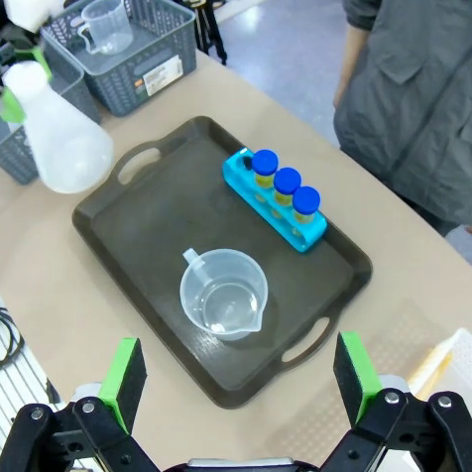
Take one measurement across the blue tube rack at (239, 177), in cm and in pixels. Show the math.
Physical size ≈ 17.5 cm
Edge pixels: (230, 157), (318, 240)
Apparent size = √((318 - 230)² + (240 - 157)²) = 121 px
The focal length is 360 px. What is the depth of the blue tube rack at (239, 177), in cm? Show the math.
Distance = focal length · physical size / apparent size = 360 · 17.5 / 121 = 52.1 cm
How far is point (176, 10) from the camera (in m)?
0.590
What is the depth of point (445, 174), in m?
0.506
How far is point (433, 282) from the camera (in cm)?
48.9
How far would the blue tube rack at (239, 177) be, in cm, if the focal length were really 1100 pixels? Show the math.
Distance = focal length · physical size / apparent size = 1100 · 17.5 / 121 = 159.1 cm
